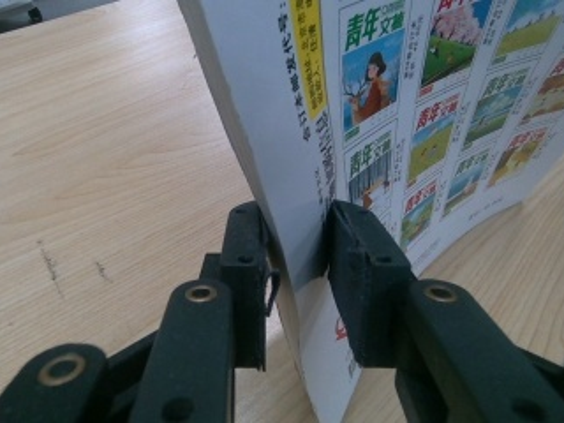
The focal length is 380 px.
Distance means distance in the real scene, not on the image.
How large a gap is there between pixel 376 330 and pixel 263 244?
30 mm

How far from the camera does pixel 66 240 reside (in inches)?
7.90

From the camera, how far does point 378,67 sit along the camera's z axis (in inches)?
3.63

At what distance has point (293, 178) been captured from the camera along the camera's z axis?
0.09m

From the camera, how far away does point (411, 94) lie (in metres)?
0.11

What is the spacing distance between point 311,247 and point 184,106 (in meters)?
0.22

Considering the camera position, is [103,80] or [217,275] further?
[103,80]

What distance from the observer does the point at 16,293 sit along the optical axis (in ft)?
0.59

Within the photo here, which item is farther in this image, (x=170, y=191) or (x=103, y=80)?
(x=103, y=80)

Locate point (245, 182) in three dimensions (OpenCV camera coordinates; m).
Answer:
(-0.023, -0.018, 0.235)

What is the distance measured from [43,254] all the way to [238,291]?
6.60 inches

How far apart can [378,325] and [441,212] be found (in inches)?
5.06

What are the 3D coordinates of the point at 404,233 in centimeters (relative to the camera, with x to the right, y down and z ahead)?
(5.4, 1.0, 17.4)

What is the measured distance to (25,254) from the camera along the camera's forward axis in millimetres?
194

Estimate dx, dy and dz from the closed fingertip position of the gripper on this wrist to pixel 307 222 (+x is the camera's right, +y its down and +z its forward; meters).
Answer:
(0.003, -0.005, -0.020)

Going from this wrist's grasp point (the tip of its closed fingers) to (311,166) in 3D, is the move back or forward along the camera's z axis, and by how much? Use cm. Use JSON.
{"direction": "back", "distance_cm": 2.5}

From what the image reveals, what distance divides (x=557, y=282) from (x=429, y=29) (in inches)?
6.77

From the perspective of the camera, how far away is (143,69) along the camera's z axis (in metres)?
0.31

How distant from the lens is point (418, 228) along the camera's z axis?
0.596ft

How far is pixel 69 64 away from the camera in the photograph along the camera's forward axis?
31.2 centimetres

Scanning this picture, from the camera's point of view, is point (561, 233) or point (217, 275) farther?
point (561, 233)

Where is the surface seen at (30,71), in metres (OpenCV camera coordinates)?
(-0.209, -0.116, 0.304)

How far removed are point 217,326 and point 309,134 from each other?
4.5cm

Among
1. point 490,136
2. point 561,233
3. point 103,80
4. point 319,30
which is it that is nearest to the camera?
point 319,30

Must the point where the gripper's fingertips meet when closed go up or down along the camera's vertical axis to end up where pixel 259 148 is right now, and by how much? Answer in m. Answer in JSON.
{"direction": "up", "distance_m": 0.020}

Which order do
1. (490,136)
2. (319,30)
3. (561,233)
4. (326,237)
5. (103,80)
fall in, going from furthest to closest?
(103,80) > (561,233) > (490,136) > (326,237) > (319,30)

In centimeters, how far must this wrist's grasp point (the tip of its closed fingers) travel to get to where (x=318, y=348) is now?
3.3
